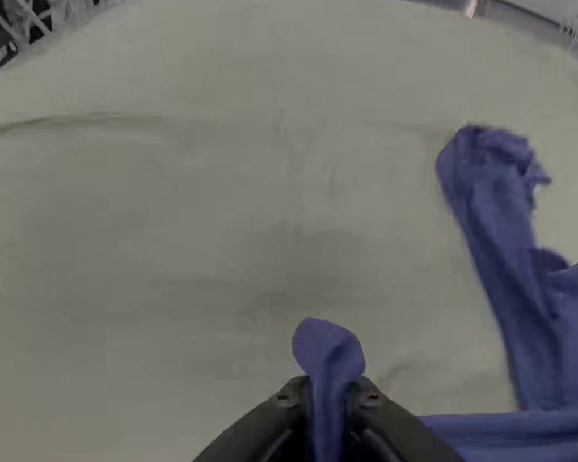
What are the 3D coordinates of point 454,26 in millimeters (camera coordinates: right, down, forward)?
(447, -583, 710)

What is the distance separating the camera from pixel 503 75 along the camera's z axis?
51.2cm

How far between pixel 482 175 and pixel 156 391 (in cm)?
33.1

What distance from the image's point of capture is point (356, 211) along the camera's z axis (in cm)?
27.1

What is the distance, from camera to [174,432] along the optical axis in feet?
0.546

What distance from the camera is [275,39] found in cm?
52.5

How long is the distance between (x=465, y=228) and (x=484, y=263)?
37 millimetres

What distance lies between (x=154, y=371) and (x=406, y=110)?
0.392 meters

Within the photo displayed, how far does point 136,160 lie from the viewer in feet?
1.026

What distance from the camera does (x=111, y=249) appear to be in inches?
9.70

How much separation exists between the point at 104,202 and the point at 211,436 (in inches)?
8.85

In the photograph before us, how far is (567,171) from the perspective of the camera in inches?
12.85

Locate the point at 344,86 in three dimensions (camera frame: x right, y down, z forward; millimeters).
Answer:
(73, -200, 412)

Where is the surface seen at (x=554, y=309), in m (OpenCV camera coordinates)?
(0.215, 0.065, 0.198)

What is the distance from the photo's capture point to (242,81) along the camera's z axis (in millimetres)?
415

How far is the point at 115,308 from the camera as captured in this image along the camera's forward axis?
0.707ft

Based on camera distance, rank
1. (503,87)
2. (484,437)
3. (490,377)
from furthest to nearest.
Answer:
(503,87), (490,377), (484,437)

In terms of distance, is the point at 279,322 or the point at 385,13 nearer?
the point at 279,322

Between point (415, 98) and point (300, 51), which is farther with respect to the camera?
point (300, 51)

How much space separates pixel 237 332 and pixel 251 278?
0.042 metres

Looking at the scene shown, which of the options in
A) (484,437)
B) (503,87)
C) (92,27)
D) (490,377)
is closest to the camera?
(484,437)

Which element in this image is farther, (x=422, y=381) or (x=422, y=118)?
(x=422, y=118)

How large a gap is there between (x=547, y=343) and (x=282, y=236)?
0.234 meters
